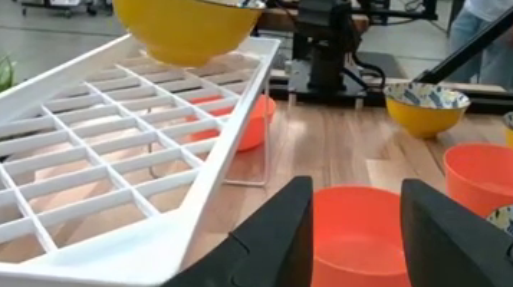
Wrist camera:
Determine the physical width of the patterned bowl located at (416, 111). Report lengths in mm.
102 mm.
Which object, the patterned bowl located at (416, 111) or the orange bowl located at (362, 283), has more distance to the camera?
The patterned bowl.
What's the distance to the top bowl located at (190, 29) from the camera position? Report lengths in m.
0.325 m.
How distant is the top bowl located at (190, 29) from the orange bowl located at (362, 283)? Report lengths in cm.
21.1 cm.
